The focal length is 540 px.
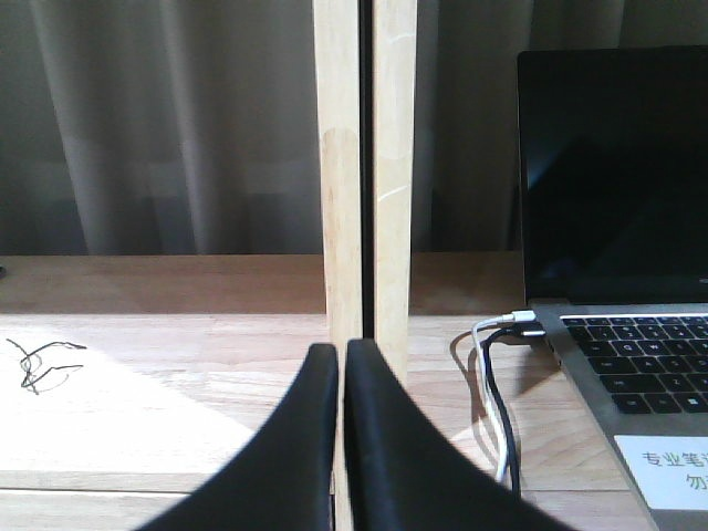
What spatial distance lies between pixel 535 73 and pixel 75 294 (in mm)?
470

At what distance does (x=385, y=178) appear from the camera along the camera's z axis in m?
0.253

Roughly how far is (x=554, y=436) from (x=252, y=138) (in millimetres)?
442

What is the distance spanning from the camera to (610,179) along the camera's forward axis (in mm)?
472

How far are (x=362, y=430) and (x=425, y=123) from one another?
0.556 meters

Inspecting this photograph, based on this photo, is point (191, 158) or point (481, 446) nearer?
point (481, 446)

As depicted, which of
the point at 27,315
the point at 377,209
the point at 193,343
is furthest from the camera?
the point at 27,315

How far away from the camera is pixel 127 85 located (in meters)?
0.610

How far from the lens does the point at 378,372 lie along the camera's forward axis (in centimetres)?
10.0

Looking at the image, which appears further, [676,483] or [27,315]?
[27,315]

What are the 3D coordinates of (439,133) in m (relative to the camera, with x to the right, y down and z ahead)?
(0.113, -0.123, 0.617)

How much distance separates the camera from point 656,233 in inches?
18.52

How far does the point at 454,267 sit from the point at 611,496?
0.275 meters

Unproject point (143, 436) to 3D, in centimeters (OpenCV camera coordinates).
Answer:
(-12.4, 12.3, 35.2)

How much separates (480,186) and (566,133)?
168 millimetres

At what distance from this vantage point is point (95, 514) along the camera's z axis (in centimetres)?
33.9

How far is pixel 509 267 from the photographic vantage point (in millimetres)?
563

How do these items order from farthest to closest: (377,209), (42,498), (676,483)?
1. (42,498)
2. (676,483)
3. (377,209)

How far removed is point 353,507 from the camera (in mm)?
92

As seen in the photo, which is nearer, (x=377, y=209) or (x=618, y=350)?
(x=377, y=209)

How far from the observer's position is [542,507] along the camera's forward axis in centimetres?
33.0

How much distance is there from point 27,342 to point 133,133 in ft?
0.891

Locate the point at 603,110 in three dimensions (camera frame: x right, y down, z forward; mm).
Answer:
(227, -114, 474)
